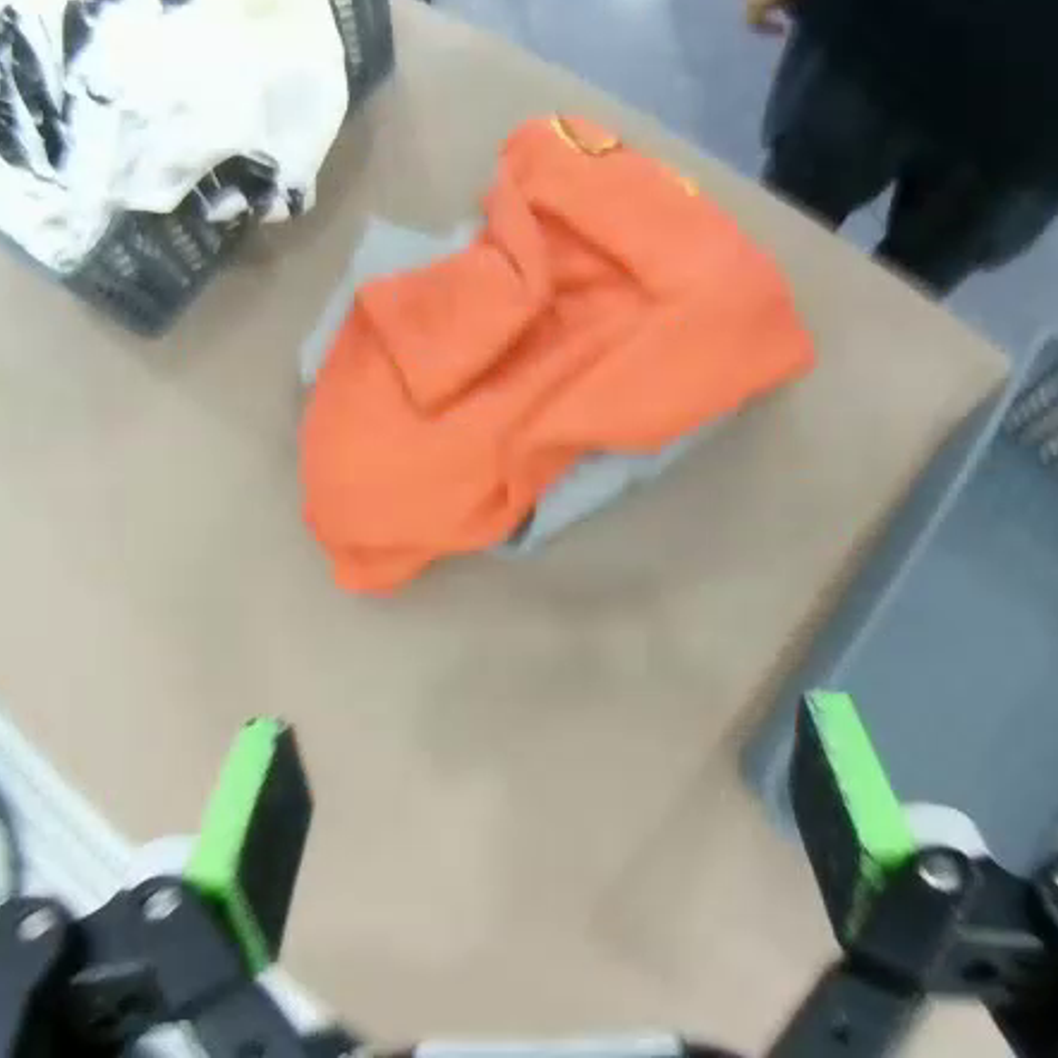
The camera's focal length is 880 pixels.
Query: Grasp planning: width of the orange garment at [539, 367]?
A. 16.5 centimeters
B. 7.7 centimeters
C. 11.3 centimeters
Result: A.
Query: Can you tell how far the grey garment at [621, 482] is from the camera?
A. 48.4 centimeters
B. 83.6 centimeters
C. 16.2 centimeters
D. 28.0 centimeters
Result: A.
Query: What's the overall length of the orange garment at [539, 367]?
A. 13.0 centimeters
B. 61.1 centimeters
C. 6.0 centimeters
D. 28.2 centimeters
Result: D.
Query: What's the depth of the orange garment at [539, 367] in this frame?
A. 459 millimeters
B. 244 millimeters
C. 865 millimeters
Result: A.
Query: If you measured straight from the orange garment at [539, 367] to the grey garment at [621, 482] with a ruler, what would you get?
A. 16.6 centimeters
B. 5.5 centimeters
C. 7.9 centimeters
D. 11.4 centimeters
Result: C.
